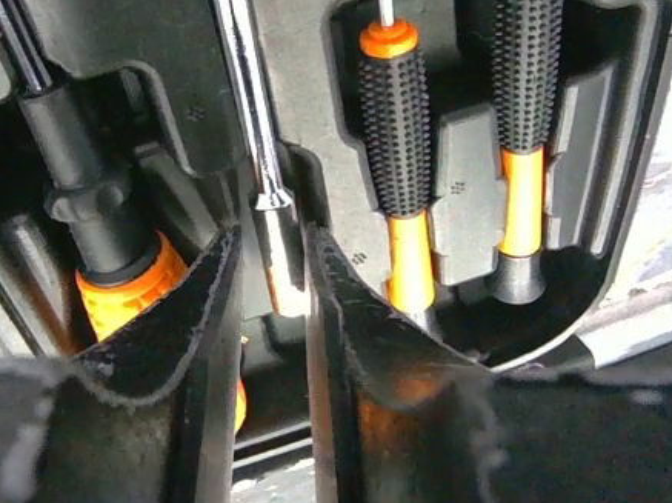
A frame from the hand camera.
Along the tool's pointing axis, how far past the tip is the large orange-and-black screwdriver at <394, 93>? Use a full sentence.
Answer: Measured along the approach axis, the fingertips are short of the large orange-and-black screwdriver at <394, 93> by 1.4 cm.
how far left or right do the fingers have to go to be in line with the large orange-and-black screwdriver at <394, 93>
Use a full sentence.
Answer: The left-right offset of the large orange-and-black screwdriver at <394, 93> with respect to the end effector is 2.5 cm to the right.
